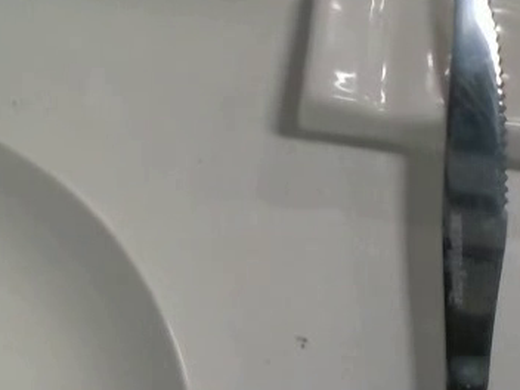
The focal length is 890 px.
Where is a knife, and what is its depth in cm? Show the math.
Location: (473, 180)
Edge pixels: (443, 259), (501, 259)
Size in pixels = 501 - 443 = 58 px
Actual size: about 1.5 cm
Distance from the camera = focal length * actual size / size in pixels = 890 * 1.5 / 58 = 23.0 cm
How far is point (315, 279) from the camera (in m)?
0.243
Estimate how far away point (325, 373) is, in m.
0.241
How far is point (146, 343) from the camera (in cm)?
22.2
